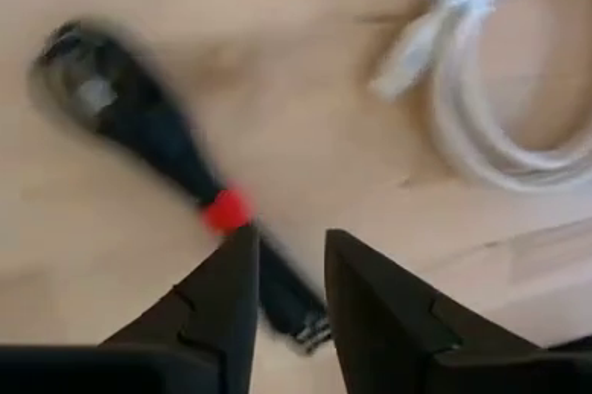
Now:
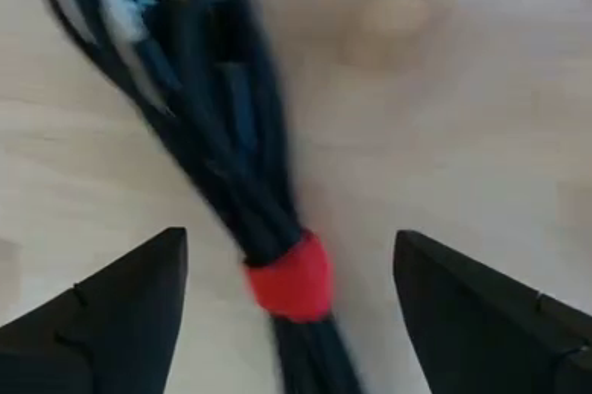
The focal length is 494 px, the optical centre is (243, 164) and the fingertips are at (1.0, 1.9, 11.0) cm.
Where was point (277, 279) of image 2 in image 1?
[218, 215]
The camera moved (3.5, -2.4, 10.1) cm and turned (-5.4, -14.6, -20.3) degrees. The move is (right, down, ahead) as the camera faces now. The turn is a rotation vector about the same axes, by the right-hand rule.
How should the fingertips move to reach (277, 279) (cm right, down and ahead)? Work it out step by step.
Match in image 1: (218, 215)
Lens distortion: small
Without the rotation = (218, 215) rotated by (5.4, 14.6, 20.3) degrees = (334, 180)
Disparity in y = 180 - 279 = -99 px
Pixels from centre = 180 - 164 = 16 px
Depth = (focal length × move down - pixels from centre × move ahead) / disparity = (494 × (-2.4) - 16 × 10.1) / (-99) = (-1185.6 - 161.6) / (-99) = -1347.2 / (-99) = 13.6 cm
Right of the camera = (x - centre x) × depth / focal length = (277 - 243) × 13.6 / 494 = 0.9 cm
Down from the camera = (y - centre y) × depth / focal length = (279 - 164) × 13.6 / 494 = 3.2 cm
From the fingertips = (right, down, depth) - fingertips = (0.9, 3.2, 13.6) - (1.0, 1.9, 11.0) = (-0.1, 1.3, 2.6) cm
Between the fingers? no
